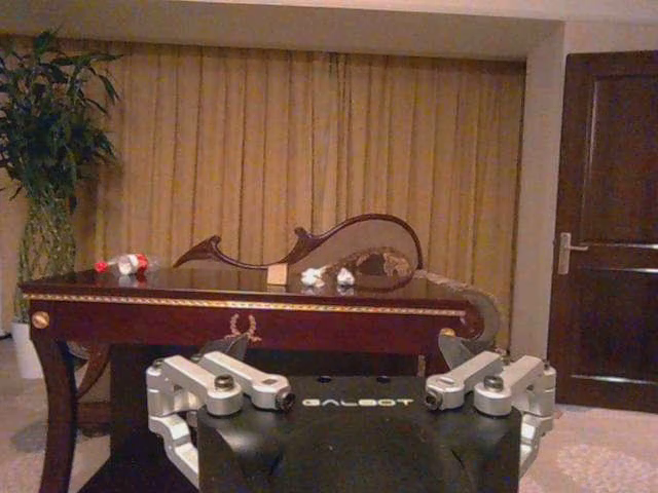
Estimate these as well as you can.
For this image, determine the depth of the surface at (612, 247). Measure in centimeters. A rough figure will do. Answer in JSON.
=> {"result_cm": 225}
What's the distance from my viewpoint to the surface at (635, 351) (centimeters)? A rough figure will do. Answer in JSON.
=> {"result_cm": 226}
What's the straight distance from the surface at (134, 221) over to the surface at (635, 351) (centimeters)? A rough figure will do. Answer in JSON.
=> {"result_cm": 345}
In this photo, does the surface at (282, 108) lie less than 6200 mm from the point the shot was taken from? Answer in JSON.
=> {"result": true}
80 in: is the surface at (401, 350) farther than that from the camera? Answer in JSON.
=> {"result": false}
